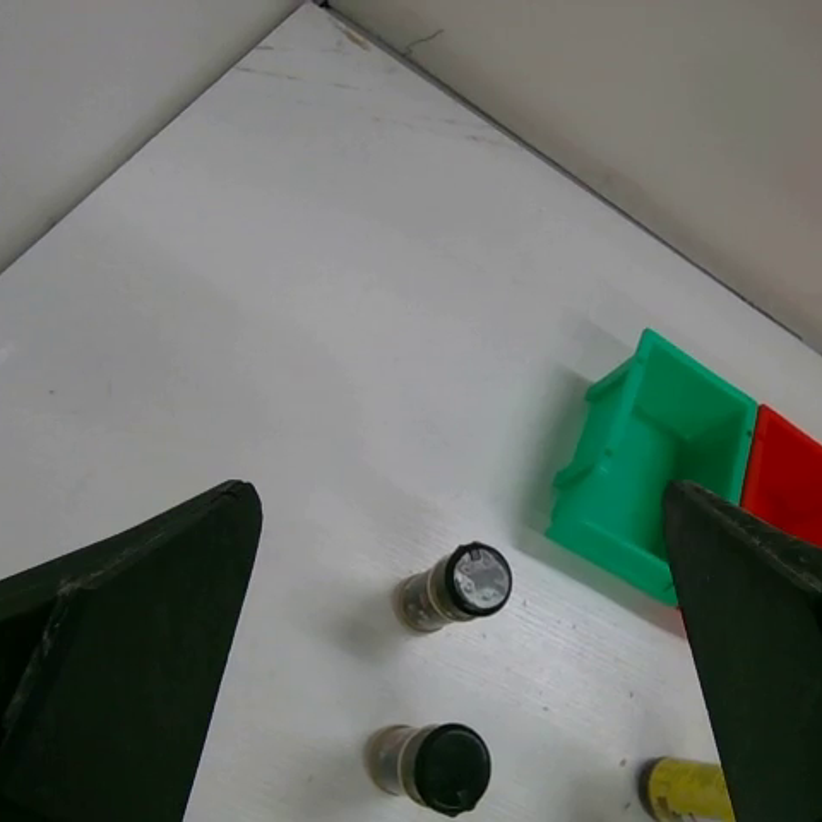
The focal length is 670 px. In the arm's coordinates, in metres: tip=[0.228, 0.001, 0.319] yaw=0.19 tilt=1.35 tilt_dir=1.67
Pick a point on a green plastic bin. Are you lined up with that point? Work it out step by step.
Green plastic bin: pixel (619, 497)
Where the gripper would land if it went straight down: (279, 652)
Gap right in the picture ~ 0.257 m
Gap up in the picture ~ 0.134 m
Picture right, in the arm's axes = (cos(yaw), sin(yaw)) = (cos(0.19), sin(0.19)) = (0.982, 0.189)
Picture up, in the arm's axes = (-sin(yaw), cos(yaw)) = (-0.189, 0.982)
Move = gap right * picture right + gap up * picture up = 0.257 * (0.982, 0.189) + 0.134 * (-0.189, 0.982) = (0.227, 0.180) m
Target = tip + move = (0.228, 0.001) + (0.227, 0.180) = (0.455, 0.181) m
Length of the move = sqrt(0.227**2 + 0.180**2) = 0.290 m
Lined up (within 0.02 m)? 0.290 >= 0.02, so no
